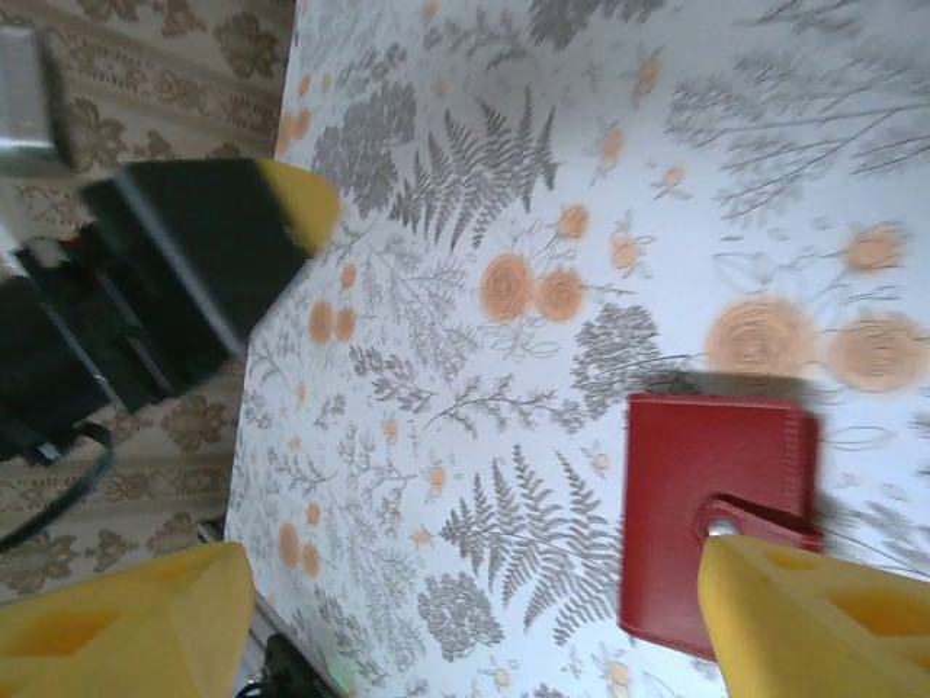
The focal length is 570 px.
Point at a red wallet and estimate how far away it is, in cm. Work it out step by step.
Position in the image: (715, 464)
Edge pixels: (625, 523), (819, 532)
Span in pixels = √((819 - 625)² + (532 - 523)²) = 194 px
Actual span ≈ 7.5 cm
Depth = focal length · actual span / span in pixels = 570 · 7.5 / 194 = 22.0 cm
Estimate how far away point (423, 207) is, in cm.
39.9
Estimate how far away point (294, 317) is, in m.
0.530
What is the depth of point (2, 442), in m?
0.189
